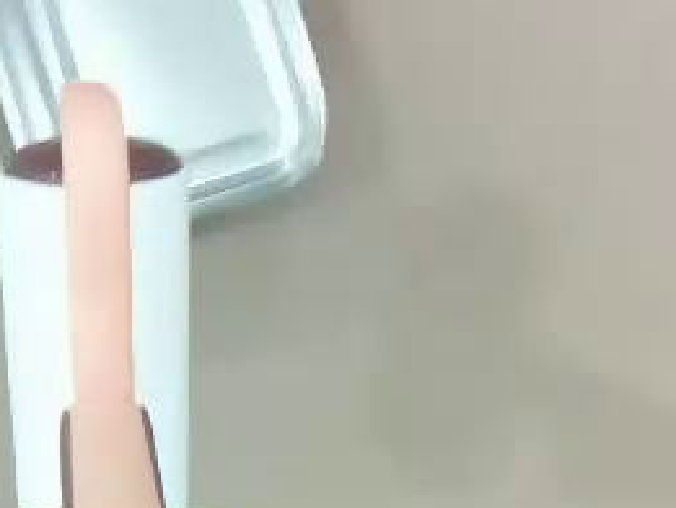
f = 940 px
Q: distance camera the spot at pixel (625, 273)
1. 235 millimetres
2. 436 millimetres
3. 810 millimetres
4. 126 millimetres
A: 2
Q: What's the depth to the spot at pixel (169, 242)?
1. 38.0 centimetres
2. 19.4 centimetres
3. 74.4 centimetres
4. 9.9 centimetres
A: 2
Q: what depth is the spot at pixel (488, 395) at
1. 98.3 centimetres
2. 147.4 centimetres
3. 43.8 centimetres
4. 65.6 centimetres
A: 3
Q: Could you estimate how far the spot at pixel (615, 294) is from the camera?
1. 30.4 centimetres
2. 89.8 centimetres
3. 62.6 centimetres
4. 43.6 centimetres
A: 4
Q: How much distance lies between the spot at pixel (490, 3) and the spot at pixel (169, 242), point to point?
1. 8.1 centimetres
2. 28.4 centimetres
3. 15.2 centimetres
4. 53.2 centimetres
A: 2
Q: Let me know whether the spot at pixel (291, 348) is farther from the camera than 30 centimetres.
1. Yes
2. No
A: 1
